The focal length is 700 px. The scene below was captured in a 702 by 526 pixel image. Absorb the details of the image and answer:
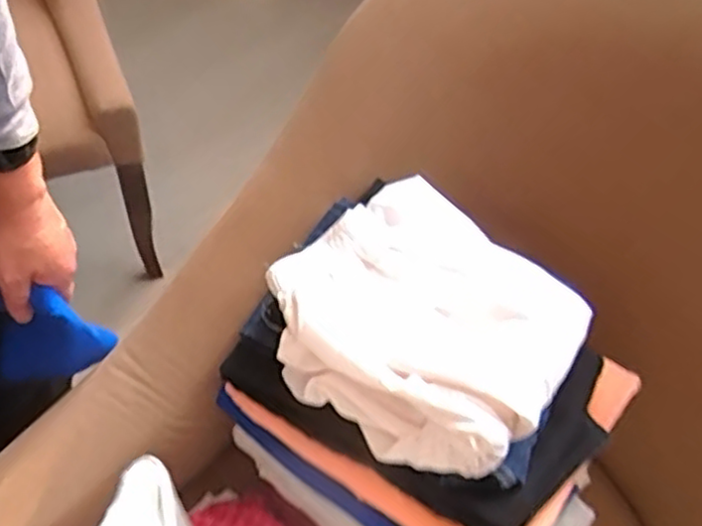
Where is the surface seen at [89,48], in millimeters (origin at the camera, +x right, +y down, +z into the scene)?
(-404, -333, 1059)

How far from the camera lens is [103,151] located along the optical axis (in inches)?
41.05

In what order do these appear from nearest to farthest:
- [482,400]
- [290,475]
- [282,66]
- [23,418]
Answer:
1. [482,400]
2. [290,475]
3. [23,418]
4. [282,66]

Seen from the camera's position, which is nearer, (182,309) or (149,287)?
(182,309)

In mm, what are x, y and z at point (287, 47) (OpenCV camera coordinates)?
(-168, -569, 1828)

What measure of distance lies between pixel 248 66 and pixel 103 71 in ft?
2.506

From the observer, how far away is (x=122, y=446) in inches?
25.24

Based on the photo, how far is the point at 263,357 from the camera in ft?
1.866

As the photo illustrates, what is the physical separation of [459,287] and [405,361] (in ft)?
0.279

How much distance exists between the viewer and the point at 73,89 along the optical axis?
1.038 meters

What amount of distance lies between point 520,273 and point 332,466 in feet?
0.715

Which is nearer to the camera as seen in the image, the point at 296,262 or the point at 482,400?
the point at 482,400

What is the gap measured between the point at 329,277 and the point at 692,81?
0.369 meters

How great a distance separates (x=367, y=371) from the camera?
0.489 meters

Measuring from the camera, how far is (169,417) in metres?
0.661

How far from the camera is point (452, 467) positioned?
485 mm

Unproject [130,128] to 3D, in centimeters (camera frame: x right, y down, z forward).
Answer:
(-33.5, -20.4, 104.2)

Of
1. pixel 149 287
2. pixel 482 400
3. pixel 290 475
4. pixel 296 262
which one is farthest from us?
pixel 149 287

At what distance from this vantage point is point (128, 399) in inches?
26.05

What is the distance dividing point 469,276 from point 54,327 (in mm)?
384

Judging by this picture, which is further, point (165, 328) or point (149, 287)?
point (149, 287)

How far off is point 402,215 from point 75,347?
1.102 feet

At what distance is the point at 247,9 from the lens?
183.5 centimetres
